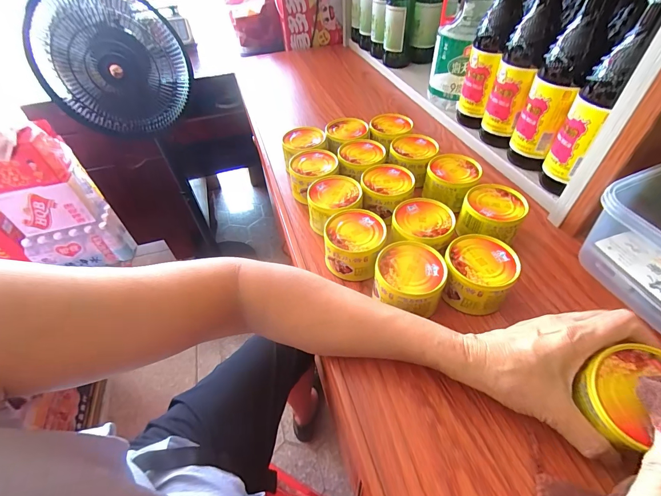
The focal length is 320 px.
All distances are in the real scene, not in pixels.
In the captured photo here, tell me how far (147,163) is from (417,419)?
129.5cm

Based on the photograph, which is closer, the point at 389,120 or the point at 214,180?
the point at 389,120

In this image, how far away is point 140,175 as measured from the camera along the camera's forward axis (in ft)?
4.084

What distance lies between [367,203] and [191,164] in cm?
102.6

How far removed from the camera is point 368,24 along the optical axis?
36.09 inches

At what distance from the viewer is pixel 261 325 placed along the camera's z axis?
296mm

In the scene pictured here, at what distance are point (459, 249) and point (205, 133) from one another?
1084 mm

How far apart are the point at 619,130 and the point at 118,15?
102.1 cm

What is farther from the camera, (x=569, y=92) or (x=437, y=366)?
(x=569, y=92)

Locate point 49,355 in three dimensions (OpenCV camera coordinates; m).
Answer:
(-0.171, 0.065, 0.196)

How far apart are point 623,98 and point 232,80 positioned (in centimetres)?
109.1

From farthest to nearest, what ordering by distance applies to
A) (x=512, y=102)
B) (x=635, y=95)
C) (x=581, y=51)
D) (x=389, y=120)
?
1. (x=389, y=120)
2. (x=512, y=102)
3. (x=581, y=51)
4. (x=635, y=95)

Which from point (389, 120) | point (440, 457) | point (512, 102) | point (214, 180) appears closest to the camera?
point (440, 457)

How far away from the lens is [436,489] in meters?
0.245

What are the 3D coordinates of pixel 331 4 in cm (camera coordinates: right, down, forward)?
(0.4, -83.1, 109.9)

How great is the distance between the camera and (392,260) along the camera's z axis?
335 millimetres

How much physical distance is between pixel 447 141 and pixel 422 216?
27.9 cm

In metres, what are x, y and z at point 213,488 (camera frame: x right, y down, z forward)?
(-0.138, 0.283, 0.379)

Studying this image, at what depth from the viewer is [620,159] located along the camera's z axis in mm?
338

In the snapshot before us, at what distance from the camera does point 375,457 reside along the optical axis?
263 mm

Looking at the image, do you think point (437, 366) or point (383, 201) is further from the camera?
point (383, 201)

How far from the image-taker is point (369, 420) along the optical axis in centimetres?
28.1

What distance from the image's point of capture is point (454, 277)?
0.324m
